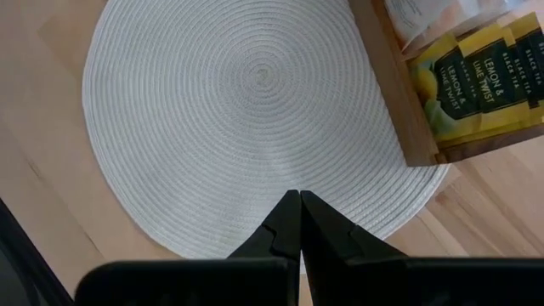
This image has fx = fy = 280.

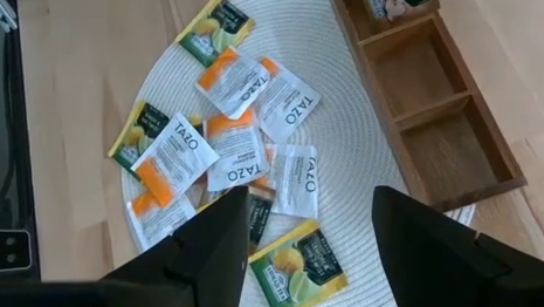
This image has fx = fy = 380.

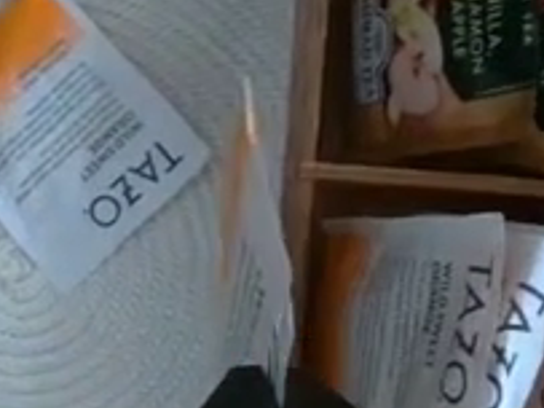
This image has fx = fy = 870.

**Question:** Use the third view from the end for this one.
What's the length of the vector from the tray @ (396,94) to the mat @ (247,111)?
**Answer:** about 13.1 cm

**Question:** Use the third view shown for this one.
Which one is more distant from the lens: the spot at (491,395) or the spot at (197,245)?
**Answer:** the spot at (197,245)

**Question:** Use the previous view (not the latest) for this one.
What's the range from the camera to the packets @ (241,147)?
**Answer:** about 38.3 cm

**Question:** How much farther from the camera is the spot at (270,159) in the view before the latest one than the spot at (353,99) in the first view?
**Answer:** 12.4 cm

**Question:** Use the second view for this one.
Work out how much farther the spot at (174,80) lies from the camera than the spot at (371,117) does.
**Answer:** about 7.4 cm

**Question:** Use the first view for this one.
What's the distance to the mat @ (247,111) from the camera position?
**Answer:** about 26.1 cm

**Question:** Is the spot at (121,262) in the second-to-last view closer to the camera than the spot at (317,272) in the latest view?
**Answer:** no

